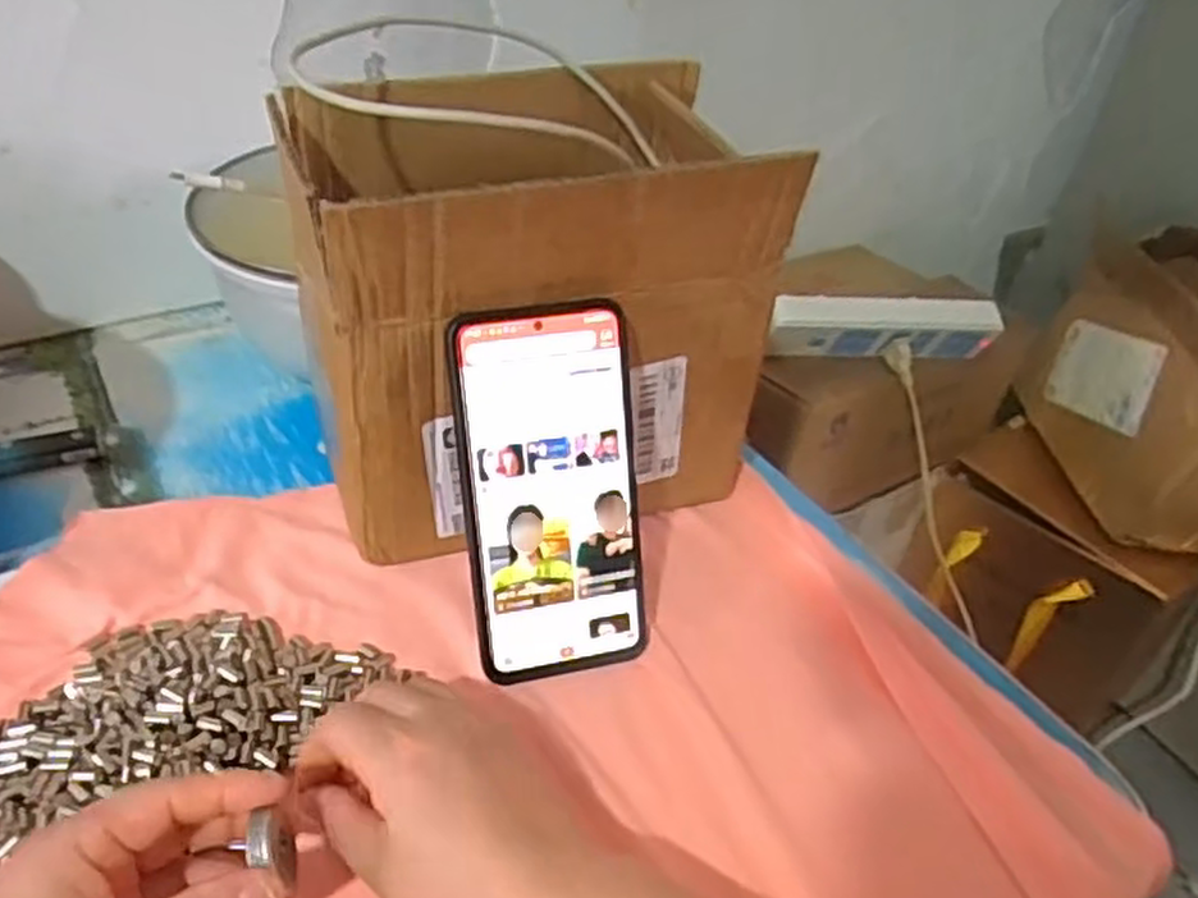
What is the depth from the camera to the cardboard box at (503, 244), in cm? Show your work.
Opposite edges: (280, 164), (817, 164)
Real size parallel to the image plane ~ 26.5 cm
Size in pixels = 817 - 280 = 537 px
Focal length ~ 950 px
Distance from the camera = focal length * real size / size in pixels = 950 * 26.5 / 537 = 46.9 cm
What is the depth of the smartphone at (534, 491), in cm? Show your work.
Opposite edges: (531, 307), (568, 673)
Real size parallel to the image plane ~ 16.0 cm
Size in pixels = sqrt((568 - 531)**2 + (673 - 307)**2) = 368 px
Distance from the camera = focal length * real size / size in pixels = 950 * 16.0 / 368 = 41.3 cm
